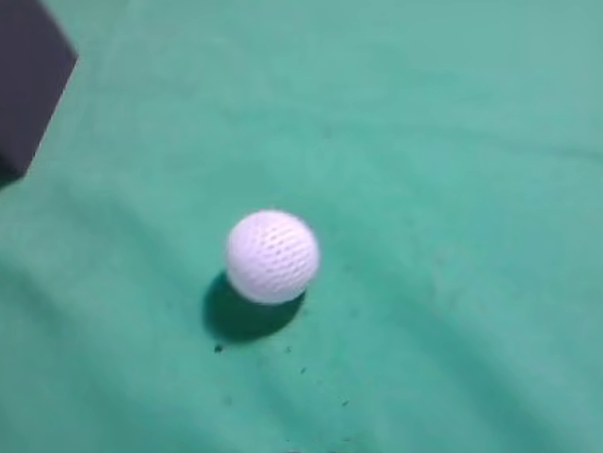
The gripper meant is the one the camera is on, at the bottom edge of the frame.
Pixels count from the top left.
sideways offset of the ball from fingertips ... left by 1.1 centimetres
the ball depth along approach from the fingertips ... 16.9 centimetres
